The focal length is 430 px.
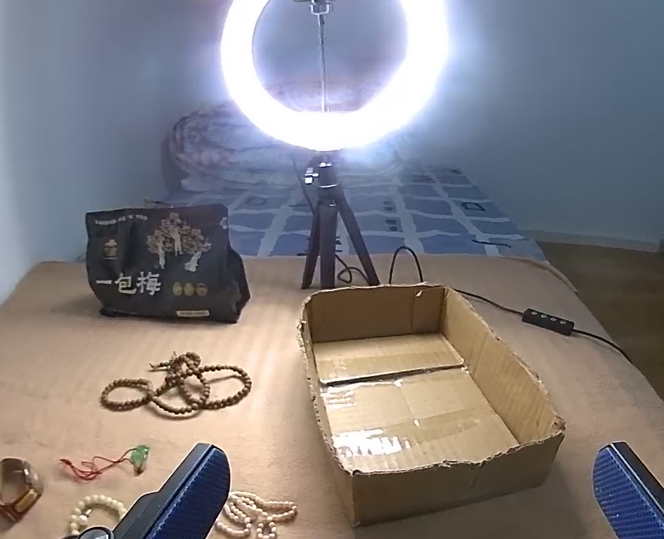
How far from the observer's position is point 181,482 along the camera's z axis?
0.283 feet

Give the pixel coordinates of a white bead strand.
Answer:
(254,514)

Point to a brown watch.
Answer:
[17, 489]

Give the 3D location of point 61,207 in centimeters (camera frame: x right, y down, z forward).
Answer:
(-59.3, -14.9, 80.4)

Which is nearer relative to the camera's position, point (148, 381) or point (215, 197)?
point (148, 381)

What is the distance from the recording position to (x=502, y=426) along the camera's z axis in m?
0.338

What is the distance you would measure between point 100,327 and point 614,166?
1.997m

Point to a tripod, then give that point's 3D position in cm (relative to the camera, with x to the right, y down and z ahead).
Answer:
[333,42], at (-0.9, -26.1, 45.0)

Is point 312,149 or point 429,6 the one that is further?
point 312,149

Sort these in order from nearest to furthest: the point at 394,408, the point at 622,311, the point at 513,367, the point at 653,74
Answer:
the point at 513,367 → the point at 394,408 → the point at 622,311 → the point at 653,74

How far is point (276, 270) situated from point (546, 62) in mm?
1515

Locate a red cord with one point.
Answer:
(138, 455)

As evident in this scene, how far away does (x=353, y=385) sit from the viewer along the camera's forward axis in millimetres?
412

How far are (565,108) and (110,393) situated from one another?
186.2 centimetres

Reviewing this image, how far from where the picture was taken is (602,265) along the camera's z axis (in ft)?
5.057

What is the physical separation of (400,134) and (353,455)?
107.7cm

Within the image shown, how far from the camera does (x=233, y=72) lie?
0.482m

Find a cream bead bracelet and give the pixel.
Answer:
(81,514)

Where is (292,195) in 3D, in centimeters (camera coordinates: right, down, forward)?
(-11.5, -21.0, 120.9)

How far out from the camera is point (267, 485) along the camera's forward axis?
30.5cm

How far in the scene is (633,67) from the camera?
1.424 meters

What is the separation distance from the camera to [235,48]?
0.470 meters

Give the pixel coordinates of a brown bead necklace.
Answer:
(179, 383)
